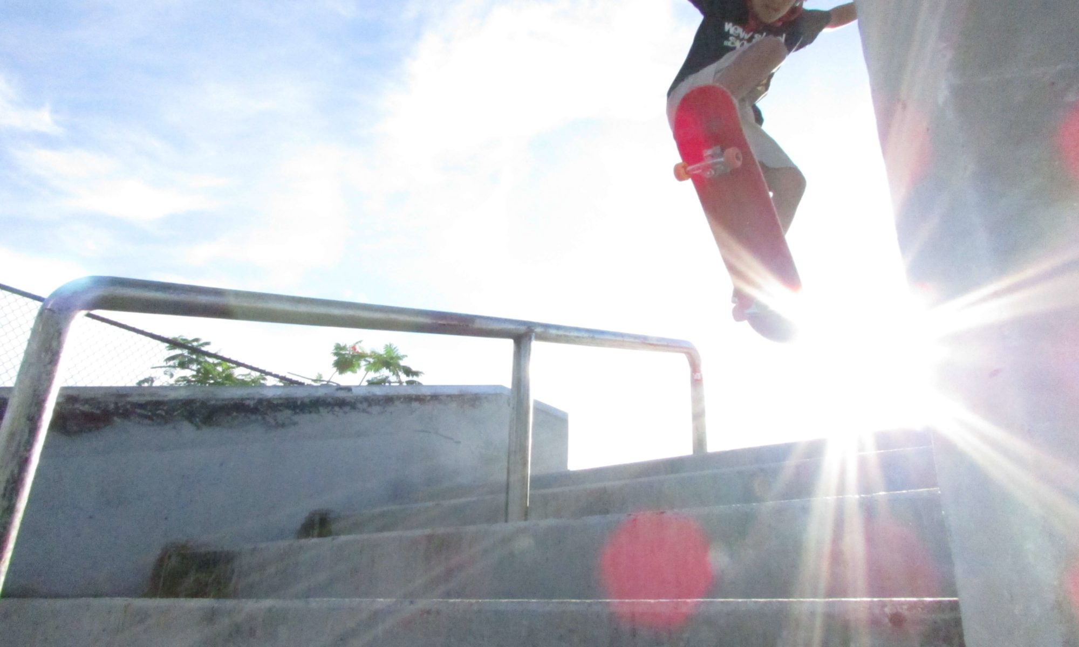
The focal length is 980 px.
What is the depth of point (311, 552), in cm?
268.8
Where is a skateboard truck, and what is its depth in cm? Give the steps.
Pixel: (710, 164)
Edges: (674, 174), (740, 155)
Span in pixels = sqrt((740 - 674)^2 + (174 - 155)^2) = 69 px
Physical span: about 19.5 cm
Distance = focal length * physical span / span in pixels = 980 * 19.5 / 69 = 277.0 cm
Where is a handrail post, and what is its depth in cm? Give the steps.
Pixel: (519, 433)
Edges: (517, 520), (523, 334)
Span in pixels = sqrt((523 - 517)^2 + (520 - 334)^2) = 186 px
Physical span: about 51.6 cm
Distance = focal length * physical span / span in pixels = 980 * 51.6 / 186 = 271.9 cm
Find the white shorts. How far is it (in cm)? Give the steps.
Pixel: (744, 113)
Edges: (690, 74), (794, 167)
Span in pixels = sqrt((794 - 690)^2 + (167 - 74)^2) = 140 px
Physical span: about 43.2 cm
Distance = focal length * physical span / span in pixels = 980 * 43.2 / 140 = 302.4 cm
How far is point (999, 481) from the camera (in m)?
1.272
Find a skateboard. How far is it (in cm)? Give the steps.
Pixel: (737, 206)
Edges: (694, 89), (784, 339)
Span in pixels = sqrt((784 - 694)^2 + (339 - 89)^2) = 266 px
Physical span: about 76.7 cm
Distance = focal length * physical span / span in pixels = 980 * 76.7 / 266 = 282.6 cm
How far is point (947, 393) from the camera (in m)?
1.340
